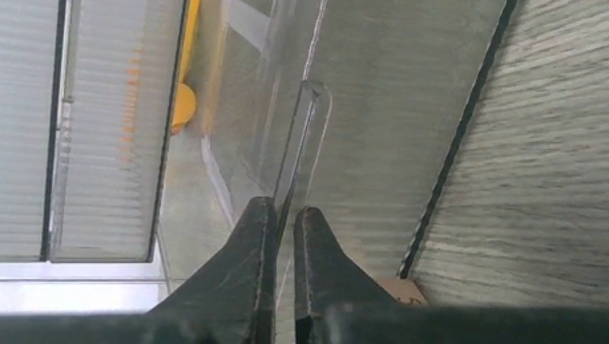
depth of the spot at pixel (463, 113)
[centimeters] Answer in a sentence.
The spot at pixel (463, 113) has a depth from the camera of 16.2 centimeters.
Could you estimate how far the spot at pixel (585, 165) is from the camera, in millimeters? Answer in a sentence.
Seen from the camera, the spot at pixel (585, 165) lies at a depth of 121 millimeters.
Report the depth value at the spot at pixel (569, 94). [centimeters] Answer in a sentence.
The estimated depth of the spot at pixel (569, 94) from the camera is 12.6 centimeters.
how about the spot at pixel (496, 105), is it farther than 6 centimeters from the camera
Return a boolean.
True
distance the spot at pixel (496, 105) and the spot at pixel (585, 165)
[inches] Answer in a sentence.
Taking depth into account, the spot at pixel (496, 105) and the spot at pixel (585, 165) are 1.3 inches apart.
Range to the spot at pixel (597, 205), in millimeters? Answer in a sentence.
The z-distance from the camera to the spot at pixel (597, 205) is 117 millimeters.
